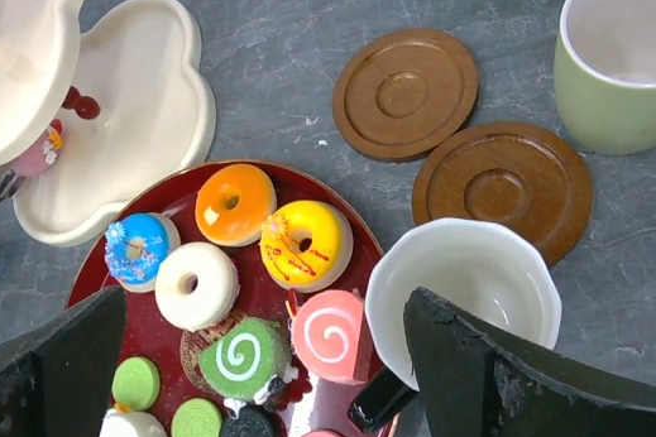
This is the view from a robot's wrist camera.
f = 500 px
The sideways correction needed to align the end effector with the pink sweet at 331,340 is four centimetres to the right.
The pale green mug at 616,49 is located thirty centimetres from the end effector's fingertips.
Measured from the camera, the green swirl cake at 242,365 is thirty-four centimetres away.
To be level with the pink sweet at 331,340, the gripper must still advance seven centimetres.
